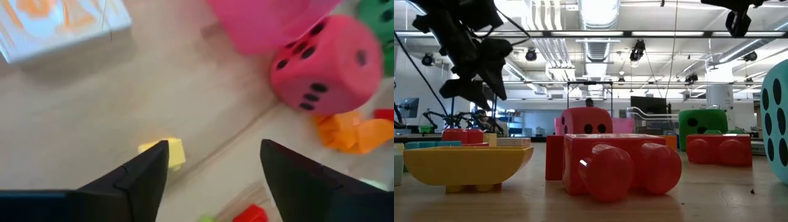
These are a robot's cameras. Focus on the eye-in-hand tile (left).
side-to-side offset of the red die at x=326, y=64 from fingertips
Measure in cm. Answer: 10.7 right
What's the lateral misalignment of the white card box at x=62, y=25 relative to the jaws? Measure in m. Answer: 0.112 left
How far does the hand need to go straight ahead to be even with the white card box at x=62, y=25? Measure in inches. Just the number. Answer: 2.5
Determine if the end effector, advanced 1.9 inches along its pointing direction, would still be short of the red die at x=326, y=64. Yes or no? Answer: Yes.
